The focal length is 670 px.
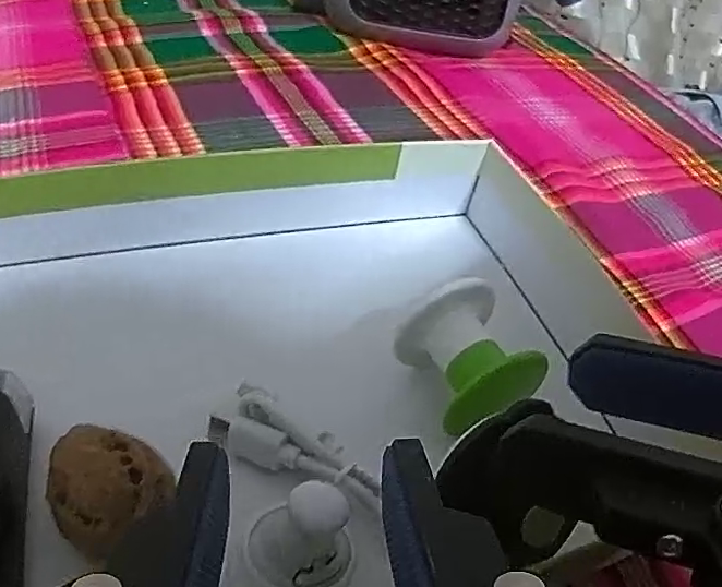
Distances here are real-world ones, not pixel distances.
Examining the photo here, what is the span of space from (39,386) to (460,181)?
16.3 centimetres

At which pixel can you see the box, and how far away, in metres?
(130,215), 0.203 metres

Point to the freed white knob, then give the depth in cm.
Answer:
(312, 535), 13.1 cm

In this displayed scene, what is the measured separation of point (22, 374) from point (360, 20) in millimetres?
284

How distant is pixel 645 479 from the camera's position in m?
0.108

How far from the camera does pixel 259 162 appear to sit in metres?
0.209

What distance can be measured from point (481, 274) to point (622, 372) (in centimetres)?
9.9

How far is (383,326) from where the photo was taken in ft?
0.692

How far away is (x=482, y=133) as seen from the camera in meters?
0.321

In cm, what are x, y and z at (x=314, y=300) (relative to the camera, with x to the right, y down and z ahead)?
(-1.5, 0.2, 21.3)

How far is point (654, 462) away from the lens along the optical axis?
0.108 m

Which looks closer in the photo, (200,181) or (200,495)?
(200,495)

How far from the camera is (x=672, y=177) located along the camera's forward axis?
1.099 ft

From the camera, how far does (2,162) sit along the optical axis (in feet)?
0.789

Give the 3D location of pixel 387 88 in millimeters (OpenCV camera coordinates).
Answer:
(15, -107, 342)

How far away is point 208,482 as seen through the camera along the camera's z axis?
0.104 metres

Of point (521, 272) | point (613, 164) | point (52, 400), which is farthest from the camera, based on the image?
point (613, 164)

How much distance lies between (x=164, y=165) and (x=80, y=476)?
0.104m

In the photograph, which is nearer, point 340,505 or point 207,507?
point 207,507
